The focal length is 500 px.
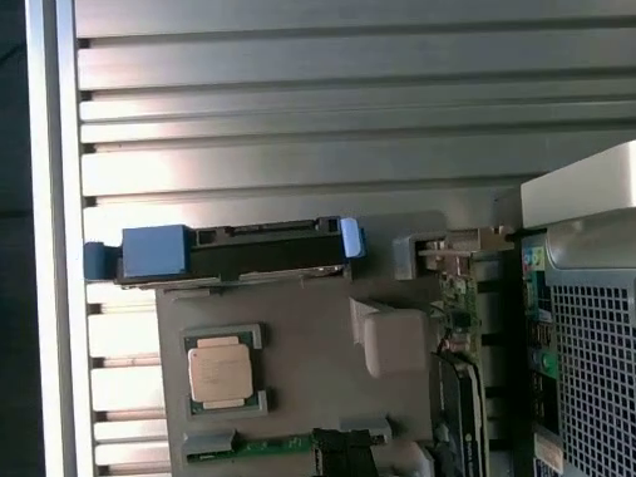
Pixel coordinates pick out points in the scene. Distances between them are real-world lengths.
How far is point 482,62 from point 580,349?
0.742 feet

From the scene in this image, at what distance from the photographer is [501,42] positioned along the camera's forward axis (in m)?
0.387

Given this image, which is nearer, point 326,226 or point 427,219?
point 326,226

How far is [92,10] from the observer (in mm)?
382

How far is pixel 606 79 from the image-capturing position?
38.7cm

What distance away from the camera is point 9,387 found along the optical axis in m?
1.172

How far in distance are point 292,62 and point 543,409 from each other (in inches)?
12.18

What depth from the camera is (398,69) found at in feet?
1.259

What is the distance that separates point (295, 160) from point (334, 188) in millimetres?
36

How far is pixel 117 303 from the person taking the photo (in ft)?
1.199

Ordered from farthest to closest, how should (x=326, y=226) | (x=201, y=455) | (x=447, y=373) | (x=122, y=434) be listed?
(x=122, y=434) → (x=201, y=455) → (x=447, y=373) → (x=326, y=226)

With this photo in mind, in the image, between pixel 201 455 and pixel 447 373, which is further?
pixel 201 455

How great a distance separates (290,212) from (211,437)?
0.564ft

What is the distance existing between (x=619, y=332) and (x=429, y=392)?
12.6cm

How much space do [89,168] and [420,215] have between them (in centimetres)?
25.0

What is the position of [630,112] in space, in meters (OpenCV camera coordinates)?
(0.243, -0.098, 0.385)

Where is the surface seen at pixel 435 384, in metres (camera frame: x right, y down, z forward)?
(0.077, 0.096, 0.319)

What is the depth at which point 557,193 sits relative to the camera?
0.899 ft

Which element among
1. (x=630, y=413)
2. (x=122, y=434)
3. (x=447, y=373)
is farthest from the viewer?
(x=122, y=434)

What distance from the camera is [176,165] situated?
1.224 ft

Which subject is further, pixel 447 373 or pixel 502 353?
pixel 502 353

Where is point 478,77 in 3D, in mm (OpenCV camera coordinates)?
(123, -124, 385)

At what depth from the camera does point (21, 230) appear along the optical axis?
120.7cm
